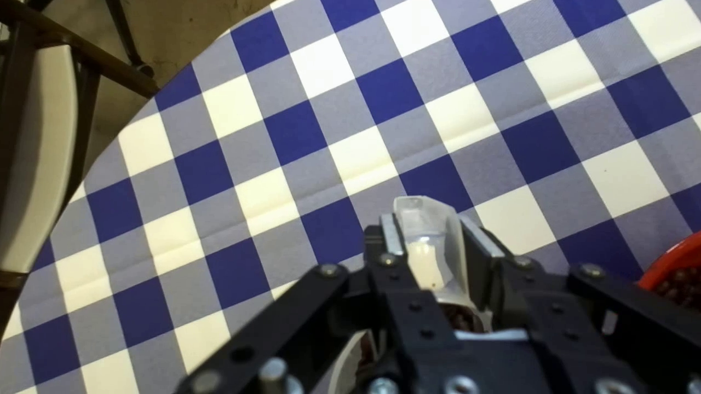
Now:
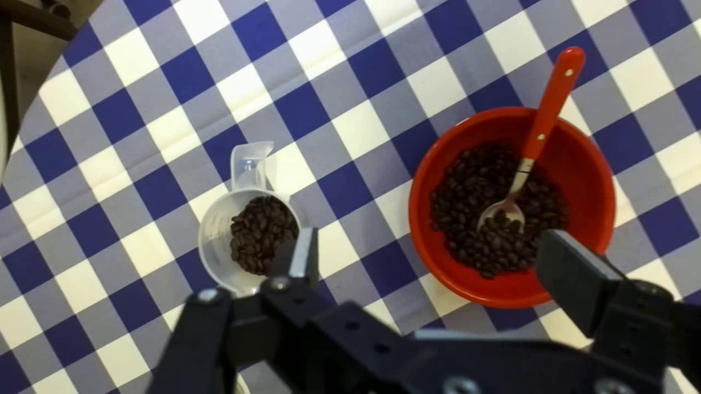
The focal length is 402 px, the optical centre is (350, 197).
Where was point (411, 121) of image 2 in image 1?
[587, 220]
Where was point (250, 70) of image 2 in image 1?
[373, 134]
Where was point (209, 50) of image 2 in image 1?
[325, 107]
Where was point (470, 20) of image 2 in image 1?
[673, 99]
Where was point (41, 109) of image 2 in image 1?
[116, 155]
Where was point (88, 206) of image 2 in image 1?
[144, 279]
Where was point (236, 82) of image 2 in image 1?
[353, 147]
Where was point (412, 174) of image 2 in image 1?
hidden
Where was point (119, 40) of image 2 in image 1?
[221, 87]
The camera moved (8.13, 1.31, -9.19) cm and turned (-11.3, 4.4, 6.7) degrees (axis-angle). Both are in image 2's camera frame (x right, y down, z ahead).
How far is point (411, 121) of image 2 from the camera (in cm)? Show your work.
Match in image 1: (587, 220)
Lens distortion: small
With the camera's turn undone = (587, 220) rotated by (11.3, -4.4, -6.7) degrees = (547, 116)
Parallax in x = 547 - 411 = 136 px
Pixels from centre = 547 - 350 = 197 px
Depth = (focal length * move right - pixels from centre * move ahead) / parallax = (402 * 8.13 - 197 * (-9.19)) / 136 = (3268.26 - (-1810.43)) / 136 = 5078.69 / 136 = 37.3 cm
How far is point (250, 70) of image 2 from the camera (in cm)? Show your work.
Match in image 1: (373, 134)
Lens distortion: small
With the camera's turn undone = (373, 134) rotated by (11.3, -4.4, -6.7) degrees = (330, 49)
Parallax in x = 330 - 250 = 80 px
Pixels from centre = 330 - 350 = -20 px
Depth = (focal length * move right - pixels from centre * move ahead) / parallax = (402 * 8.13 - (-20) * (-9.19)) / 80 = (3268.26 - 183.8) / 80 = 3084.46 / 80 = 38.6 cm
